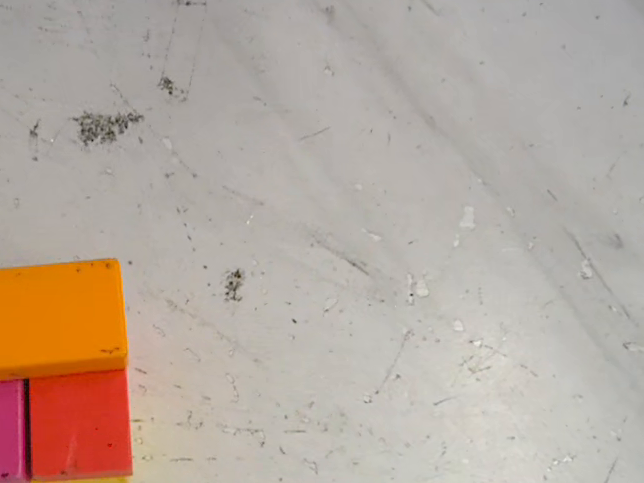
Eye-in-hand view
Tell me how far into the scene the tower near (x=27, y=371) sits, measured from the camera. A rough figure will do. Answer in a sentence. Relative to the camera, the tower near (x=27, y=371) sits at a depth of 7 inches.
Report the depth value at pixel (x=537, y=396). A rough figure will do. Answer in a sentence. From the lens, pixel (x=537, y=396) is about 11 inches away.
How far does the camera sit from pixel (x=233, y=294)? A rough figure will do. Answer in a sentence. The z-distance from the camera to pixel (x=233, y=294) is 10 inches.
